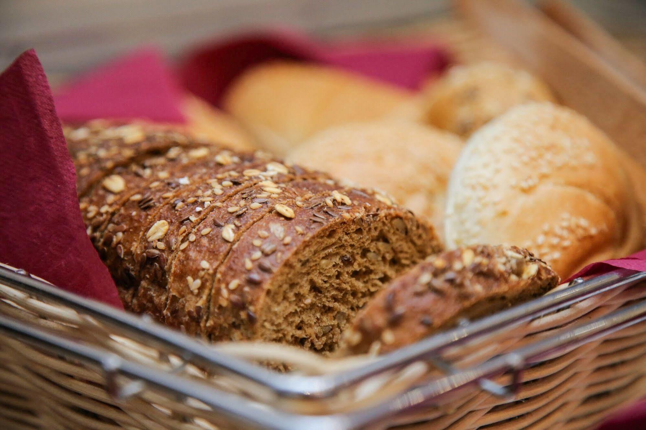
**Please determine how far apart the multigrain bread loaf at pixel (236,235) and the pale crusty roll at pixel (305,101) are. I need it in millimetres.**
Approximately 245 millimetres.

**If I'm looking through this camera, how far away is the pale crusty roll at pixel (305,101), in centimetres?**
The pale crusty roll at pixel (305,101) sits about 52.2 centimetres away.

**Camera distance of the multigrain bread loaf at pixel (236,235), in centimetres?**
The camera is 29.2 centimetres from the multigrain bread loaf at pixel (236,235).

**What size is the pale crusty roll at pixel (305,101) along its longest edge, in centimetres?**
Approximately 12.3 centimetres.

